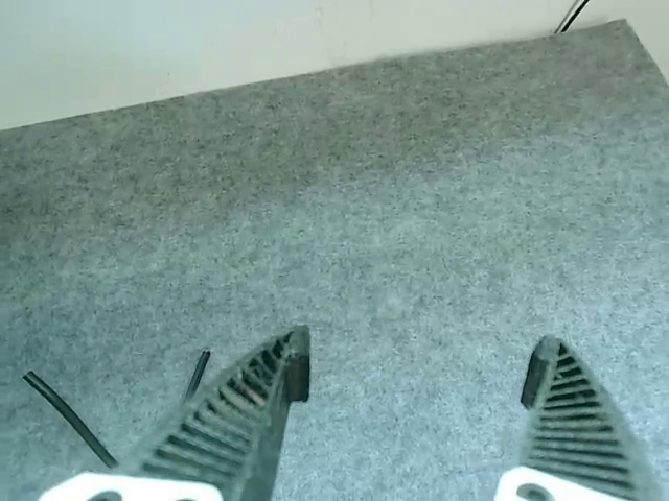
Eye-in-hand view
I want to know how far the spot at pixel [272, 148] is from the pale wall at [261, 41].
Answer: ~7.8 centimeters
Checking: how far is the spot at pixel [478, 146] from my camera right now?
Answer: ~37.5 centimeters
What is the range offset of the spot at pixel [358, 108] behind the spot at pixel [327, 292]?
Answer: ~6.2 centimeters
What's the camera depth reading for the pale wall at [261, 41]?
Answer: ~35.1 centimeters
Camera-to-spot at pixel [272, 148] range?
Answer: ~36.0 centimeters
